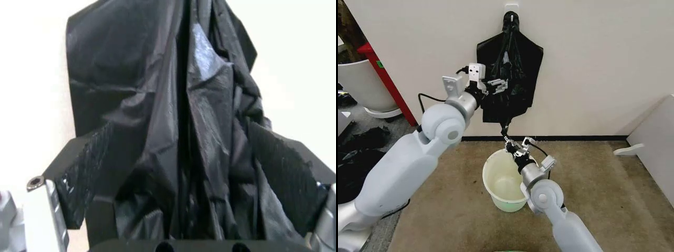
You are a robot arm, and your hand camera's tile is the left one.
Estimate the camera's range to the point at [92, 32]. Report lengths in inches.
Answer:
It's roughly 7.5 inches from the lens.
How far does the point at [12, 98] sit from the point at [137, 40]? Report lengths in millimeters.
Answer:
I'd say 161 millimeters.
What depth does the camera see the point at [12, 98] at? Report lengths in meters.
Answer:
Depth: 0.203 meters.
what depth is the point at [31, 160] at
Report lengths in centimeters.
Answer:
Its depth is about 23.7 centimeters.
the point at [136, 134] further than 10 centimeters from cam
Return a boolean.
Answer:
true
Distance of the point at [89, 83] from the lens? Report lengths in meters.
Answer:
About 0.201 meters from the camera.
